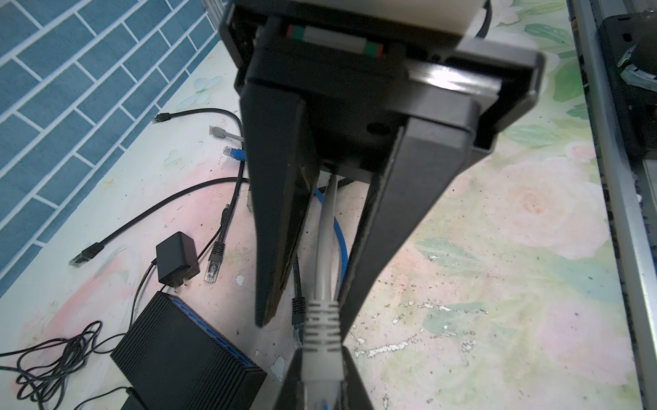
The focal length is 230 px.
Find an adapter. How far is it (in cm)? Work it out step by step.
Position in the image: (176, 249)
Endpoints: (172, 235), (180, 285)
Apparent span = √((180 - 172)² + (285 - 235)²) = 51 px
Real span ≈ 5.7 cm
Distance = focal length · real span / apparent span = 230 · 5.7 / 51 = 25.7 cm
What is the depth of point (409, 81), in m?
0.065
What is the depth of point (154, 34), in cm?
51.5
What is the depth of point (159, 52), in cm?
53.2
